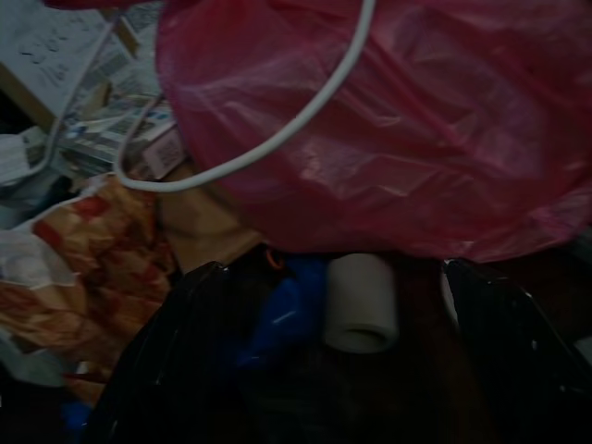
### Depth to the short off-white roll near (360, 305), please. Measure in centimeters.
15.8 cm

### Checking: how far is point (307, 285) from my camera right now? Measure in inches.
6.6 in

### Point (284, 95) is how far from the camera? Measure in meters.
0.134 m

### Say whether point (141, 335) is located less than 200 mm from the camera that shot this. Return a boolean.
true

